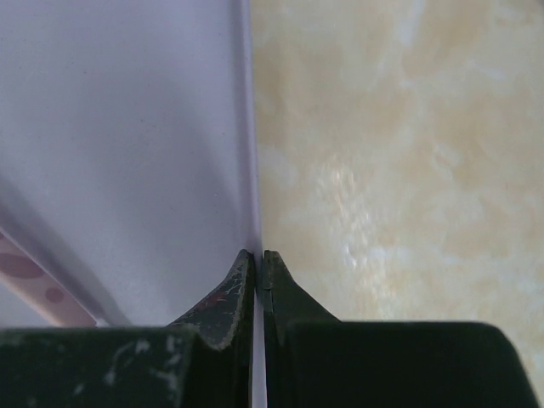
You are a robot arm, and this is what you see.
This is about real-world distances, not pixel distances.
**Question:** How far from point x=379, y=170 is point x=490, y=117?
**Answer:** It's about 5.7 centimetres.

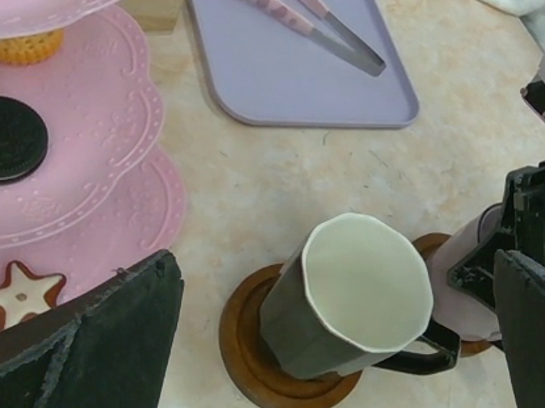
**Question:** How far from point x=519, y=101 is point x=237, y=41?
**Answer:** It's about 36.2 centimetres.

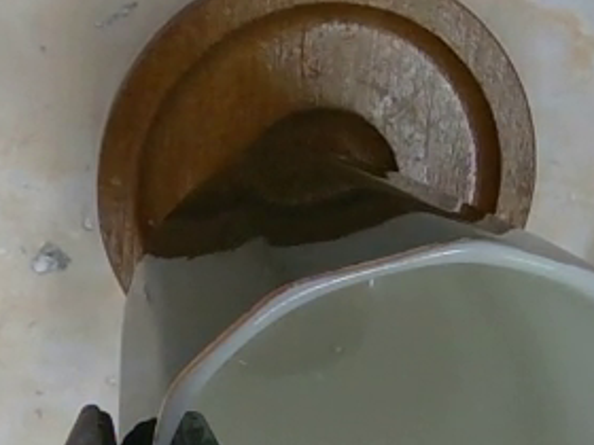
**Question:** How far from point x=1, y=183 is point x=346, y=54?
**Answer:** It's about 9.0 centimetres.

